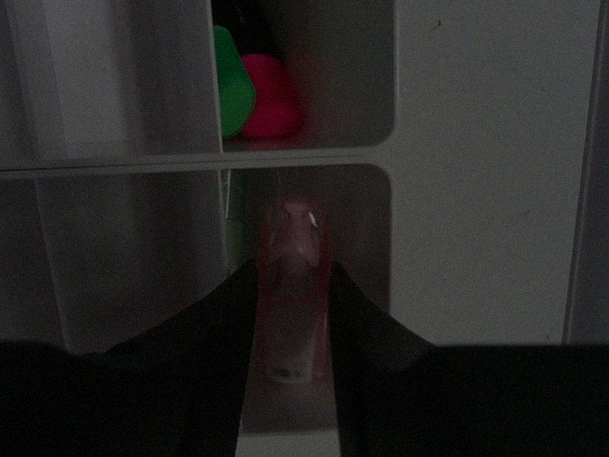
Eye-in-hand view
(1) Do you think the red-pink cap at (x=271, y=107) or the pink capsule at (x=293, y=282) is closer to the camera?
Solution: pink capsule
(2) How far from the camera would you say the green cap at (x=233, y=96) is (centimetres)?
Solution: 14.3
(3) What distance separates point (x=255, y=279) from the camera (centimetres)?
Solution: 13.3
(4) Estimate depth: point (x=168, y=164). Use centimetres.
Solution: 12.7
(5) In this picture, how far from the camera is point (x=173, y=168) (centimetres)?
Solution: 12.7
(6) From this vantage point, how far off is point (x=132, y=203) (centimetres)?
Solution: 22.1
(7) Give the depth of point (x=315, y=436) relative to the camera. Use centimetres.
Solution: 31.1
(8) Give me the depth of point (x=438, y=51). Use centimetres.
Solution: 28.5
